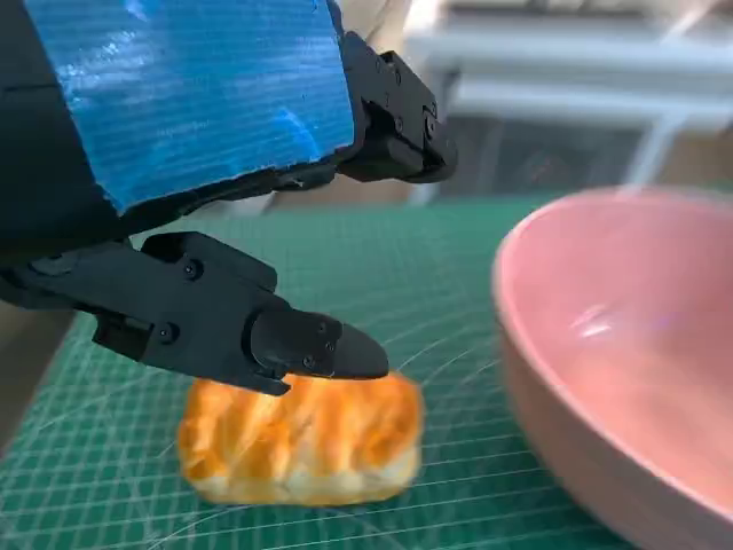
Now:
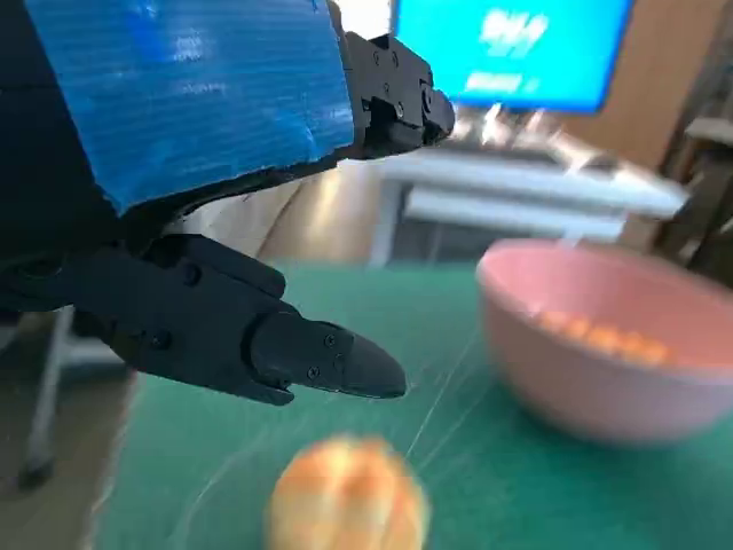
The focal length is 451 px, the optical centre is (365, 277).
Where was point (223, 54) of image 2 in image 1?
on the gripper
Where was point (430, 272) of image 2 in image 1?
[460, 210]
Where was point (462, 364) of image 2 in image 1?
[481, 372]
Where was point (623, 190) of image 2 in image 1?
out of view
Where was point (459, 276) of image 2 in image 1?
[500, 214]
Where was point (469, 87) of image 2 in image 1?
out of view
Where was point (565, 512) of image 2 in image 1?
out of view
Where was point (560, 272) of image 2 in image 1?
[642, 233]
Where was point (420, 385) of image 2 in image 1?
hidden
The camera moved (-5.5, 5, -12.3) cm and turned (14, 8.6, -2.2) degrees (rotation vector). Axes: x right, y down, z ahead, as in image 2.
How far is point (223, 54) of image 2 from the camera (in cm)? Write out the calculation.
Same point in image 1: it moves with the camera, so can't triangulate
Estimated depth ≈ 5.8 cm
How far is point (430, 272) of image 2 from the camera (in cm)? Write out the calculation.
Same point in image 1: (460, 210)
Lens distortion: small
With the camera's turn undone = (460, 210) rotated by (-14, -8.6, 2.2) degrees = (391, 324)
Shift in y = 324 − 272 = 52 px
Pixels from centre = 324 − 277 = 47 px
Depth = (focal length × move down − pixels from centre × move ahead) ÷ shift = (451 × 5 − 47 × (-12.3)) ÷ 52 = (2255 − (-578.1)) ÷ 52 = 2833.1 ÷ 52 = 54.5 cm
